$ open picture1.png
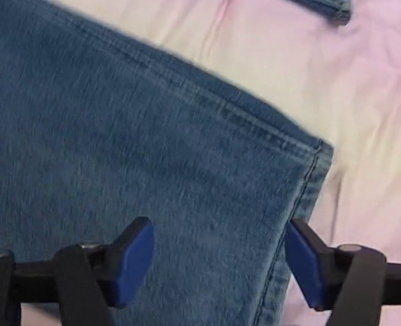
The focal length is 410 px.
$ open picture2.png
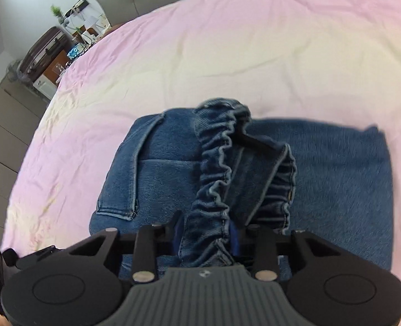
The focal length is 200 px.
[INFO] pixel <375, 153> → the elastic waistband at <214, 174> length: 18.3 cm.
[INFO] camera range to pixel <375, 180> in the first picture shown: 29.1 cm.
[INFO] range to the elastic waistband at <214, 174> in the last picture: 14.0 cm.
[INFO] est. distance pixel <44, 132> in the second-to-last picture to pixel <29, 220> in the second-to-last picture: 5.7 cm.
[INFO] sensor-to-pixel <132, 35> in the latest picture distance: 58.7 cm.
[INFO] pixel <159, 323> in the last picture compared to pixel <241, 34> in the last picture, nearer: Pixel <159, 323> in the last picture.
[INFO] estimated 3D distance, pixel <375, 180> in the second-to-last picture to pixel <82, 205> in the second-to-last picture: 20.6 cm.
